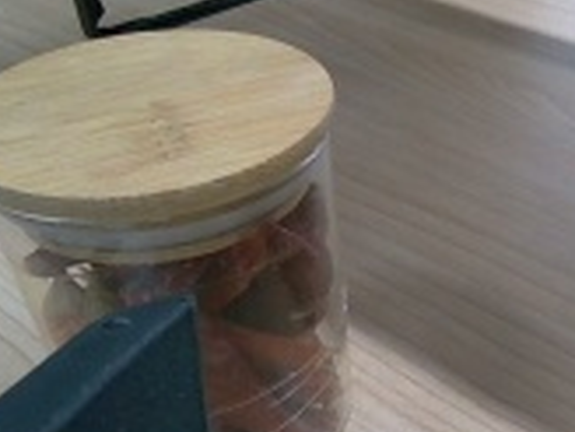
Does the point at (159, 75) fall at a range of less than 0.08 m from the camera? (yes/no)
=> No
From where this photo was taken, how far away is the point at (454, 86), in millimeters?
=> Approximately 342 mm
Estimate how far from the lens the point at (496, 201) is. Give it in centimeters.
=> Approximately 26.3 cm
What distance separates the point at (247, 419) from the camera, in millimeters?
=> Approximately 162 mm
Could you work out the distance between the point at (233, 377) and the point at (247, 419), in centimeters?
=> Approximately 1.2 cm
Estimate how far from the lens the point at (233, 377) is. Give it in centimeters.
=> Approximately 15.6 cm
